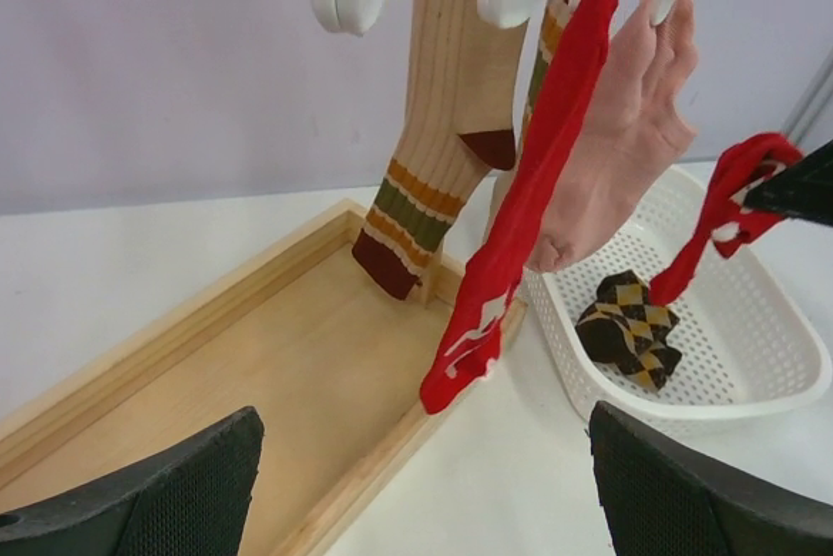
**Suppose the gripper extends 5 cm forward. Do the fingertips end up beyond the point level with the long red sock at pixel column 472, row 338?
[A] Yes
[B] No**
[B] No

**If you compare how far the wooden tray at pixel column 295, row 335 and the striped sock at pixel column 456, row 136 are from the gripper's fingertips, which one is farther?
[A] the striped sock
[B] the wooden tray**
[B] the wooden tray

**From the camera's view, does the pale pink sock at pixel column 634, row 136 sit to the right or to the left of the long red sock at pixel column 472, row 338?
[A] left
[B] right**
[B] right

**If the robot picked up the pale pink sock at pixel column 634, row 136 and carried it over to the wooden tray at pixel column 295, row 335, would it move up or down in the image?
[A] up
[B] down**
[B] down

